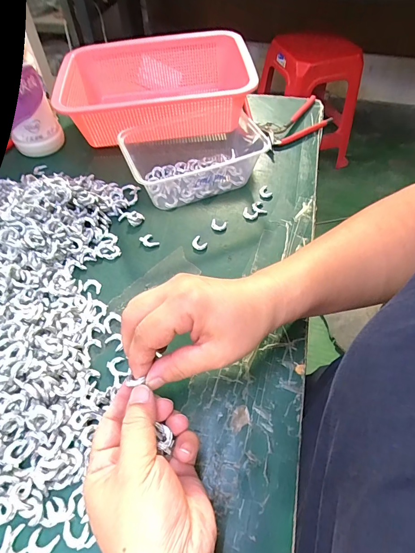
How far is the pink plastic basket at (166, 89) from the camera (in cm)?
49.1
